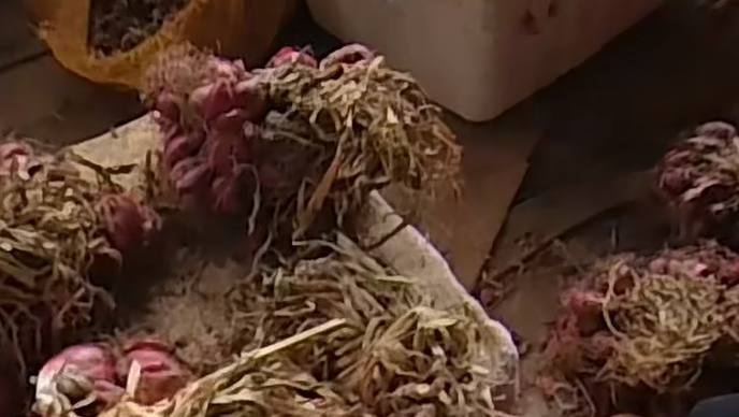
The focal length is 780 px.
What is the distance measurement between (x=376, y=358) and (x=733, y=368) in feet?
1.60

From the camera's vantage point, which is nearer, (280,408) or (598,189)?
(280,408)

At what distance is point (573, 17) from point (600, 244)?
334 mm

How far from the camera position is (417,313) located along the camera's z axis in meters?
0.49

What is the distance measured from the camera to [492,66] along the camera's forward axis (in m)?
1.05

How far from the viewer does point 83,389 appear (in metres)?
0.50

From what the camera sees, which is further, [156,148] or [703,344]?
[703,344]

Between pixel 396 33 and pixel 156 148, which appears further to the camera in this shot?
pixel 396 33

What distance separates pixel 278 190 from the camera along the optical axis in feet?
1.94

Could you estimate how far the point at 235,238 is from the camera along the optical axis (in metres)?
0.62

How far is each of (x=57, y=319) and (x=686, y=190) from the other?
75.8 cm

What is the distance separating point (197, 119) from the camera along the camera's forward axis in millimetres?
599

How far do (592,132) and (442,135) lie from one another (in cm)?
56.6

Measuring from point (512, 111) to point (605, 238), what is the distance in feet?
0.77

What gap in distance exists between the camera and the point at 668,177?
38.99 inches

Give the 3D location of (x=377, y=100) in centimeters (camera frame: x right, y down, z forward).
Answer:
(0.6, -7.7, 55.3)

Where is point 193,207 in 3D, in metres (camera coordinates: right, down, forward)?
(-0.140, 0.000, 0.618)

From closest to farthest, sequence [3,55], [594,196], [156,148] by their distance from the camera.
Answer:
[156,148] → [594,196] → [3,55]

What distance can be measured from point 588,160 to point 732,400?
0.50 metres

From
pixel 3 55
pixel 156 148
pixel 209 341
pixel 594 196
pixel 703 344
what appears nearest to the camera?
pixel 209 341

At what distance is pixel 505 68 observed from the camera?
1.08m

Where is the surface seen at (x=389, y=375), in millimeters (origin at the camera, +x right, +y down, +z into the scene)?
(13, 106, 492)

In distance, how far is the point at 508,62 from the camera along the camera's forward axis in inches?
42.27
